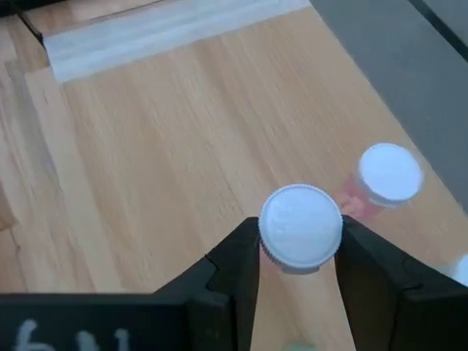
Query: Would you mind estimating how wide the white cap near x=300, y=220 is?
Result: 3 cm
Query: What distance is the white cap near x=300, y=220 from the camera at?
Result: 10 cm
